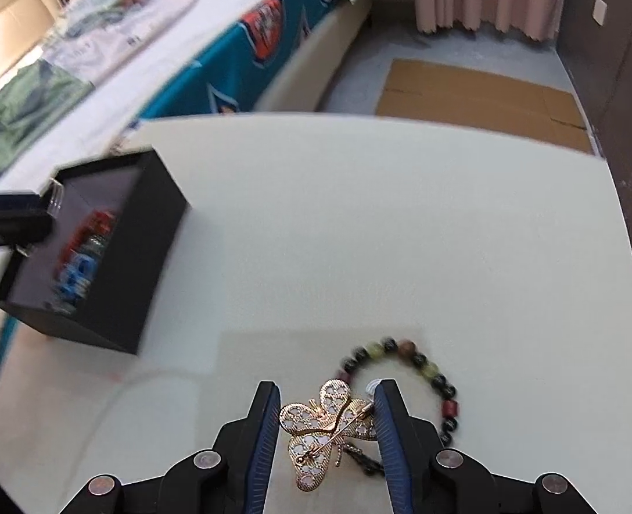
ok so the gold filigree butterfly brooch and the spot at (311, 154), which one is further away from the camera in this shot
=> spot at (311, 154)
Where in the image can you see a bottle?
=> Not in this picture.
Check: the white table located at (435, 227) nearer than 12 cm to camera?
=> No.
